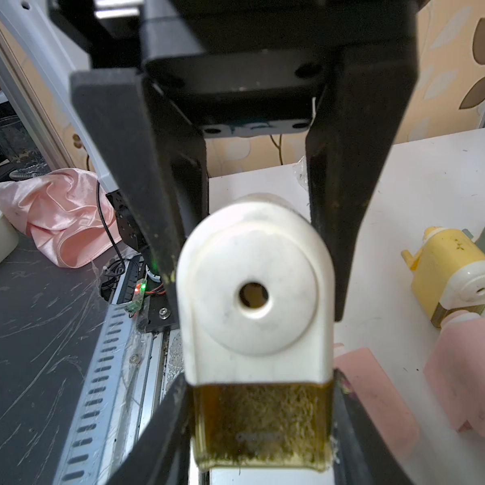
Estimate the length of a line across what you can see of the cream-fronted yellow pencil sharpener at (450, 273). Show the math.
Real size ≈ 8.4 cm
Edge pixels: (419, 302), (478, 249)
Size in pixels = √((478 - 419)² + (302 - 249)²) = 79 px
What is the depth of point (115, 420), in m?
0.27
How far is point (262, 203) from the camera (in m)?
0.08
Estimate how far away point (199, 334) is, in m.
0.09
